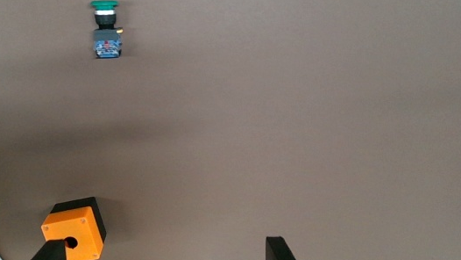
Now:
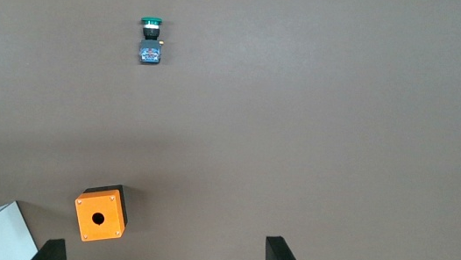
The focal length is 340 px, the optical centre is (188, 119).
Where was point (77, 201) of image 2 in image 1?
[44, 226]
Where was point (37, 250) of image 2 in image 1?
out of view
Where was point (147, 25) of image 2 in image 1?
[99, 11]
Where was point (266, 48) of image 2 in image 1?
[251, 26]
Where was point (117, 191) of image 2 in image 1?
[88, 209]
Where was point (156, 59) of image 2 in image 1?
[115, 53]
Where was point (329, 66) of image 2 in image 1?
[326, 42]
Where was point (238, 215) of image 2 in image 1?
[228, 215]
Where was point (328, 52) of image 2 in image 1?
[325, 25]
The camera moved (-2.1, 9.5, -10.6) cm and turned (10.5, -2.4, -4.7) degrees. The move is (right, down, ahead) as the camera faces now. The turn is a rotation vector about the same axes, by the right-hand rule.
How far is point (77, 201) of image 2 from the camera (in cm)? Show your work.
In image 1: (44, 226)
Lens distortion: small
Without the rotation = (44, 226) rotated by (-10.5, 2.4, 4.7) degrees = (39, 284)
Parallax in y = 284 - 201 = 83 px
Pixels from centre = 284 - 119 = 165 px
Depth = (focal length * move down - pixels from centre * move ahead) / parallax = (340 * 9.5 - 165 * (-10.6)) / 83 = (3230 - (-1749)) / 83 = 4979 / 83 = 60.0 cm
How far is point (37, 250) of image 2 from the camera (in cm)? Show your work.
In image 1: out of view, so can't triangulate
Depth ≈ 66.6 cm
